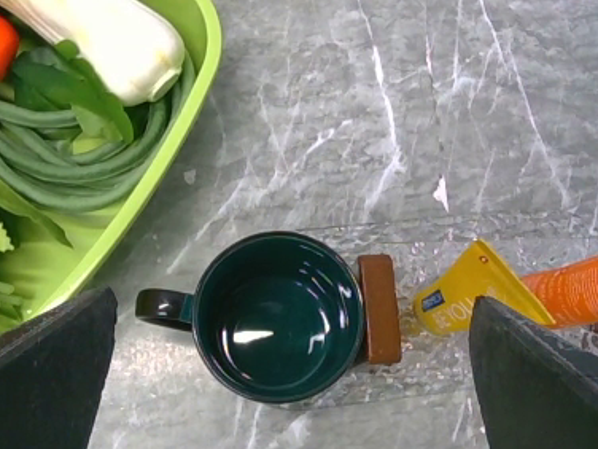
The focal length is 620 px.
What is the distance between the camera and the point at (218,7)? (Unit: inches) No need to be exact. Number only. 19
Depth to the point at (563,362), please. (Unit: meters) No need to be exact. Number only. 0.10
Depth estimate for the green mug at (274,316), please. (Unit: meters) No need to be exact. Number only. 0.39
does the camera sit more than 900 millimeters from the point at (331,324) no
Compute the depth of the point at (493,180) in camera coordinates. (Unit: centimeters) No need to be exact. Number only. 45
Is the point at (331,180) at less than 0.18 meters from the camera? no
